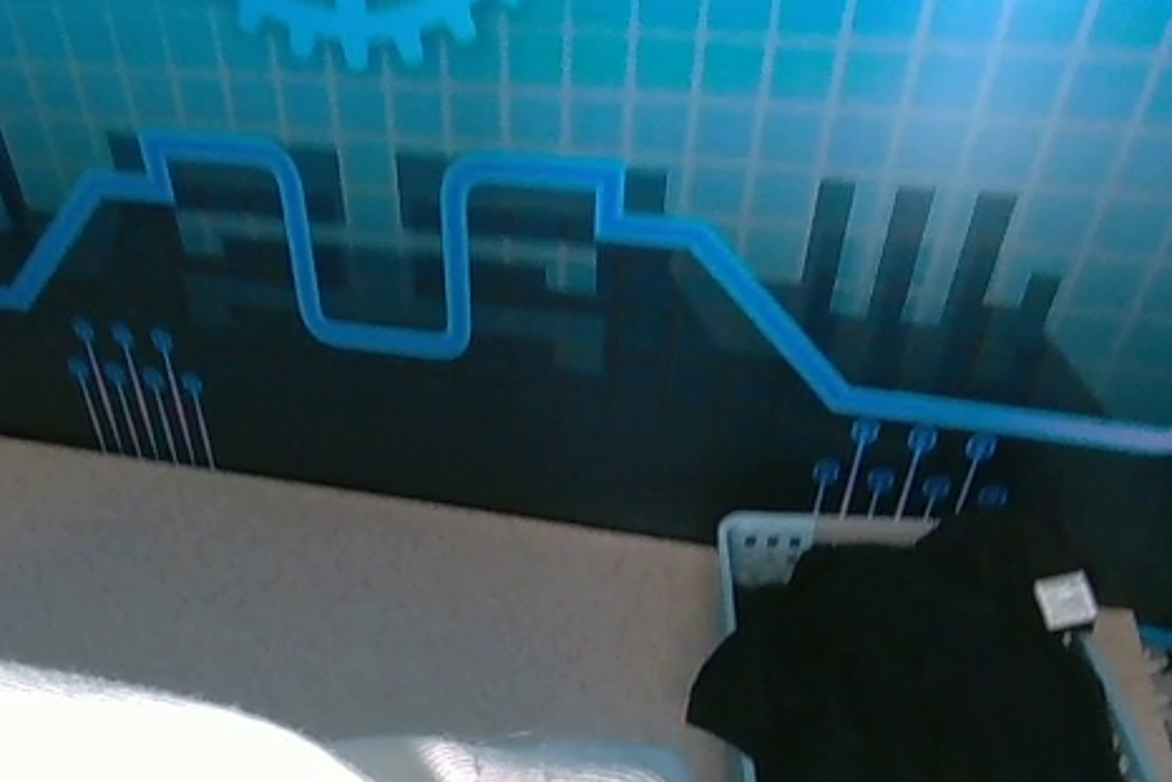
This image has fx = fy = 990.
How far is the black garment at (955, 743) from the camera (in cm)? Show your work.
Actual span ~ 20.1 cm
Edges: (761, 781), (1109, 714)
Span in pixels = sqrt((1109 - 761)**2 + (781 - 714)**2) = 354 px
Distance = focal length * actual span / span in pixels = 990 * 20.1 / 354 = 56.2 cm
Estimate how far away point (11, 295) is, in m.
0.801
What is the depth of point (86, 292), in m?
0.779
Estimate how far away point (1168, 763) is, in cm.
60.6
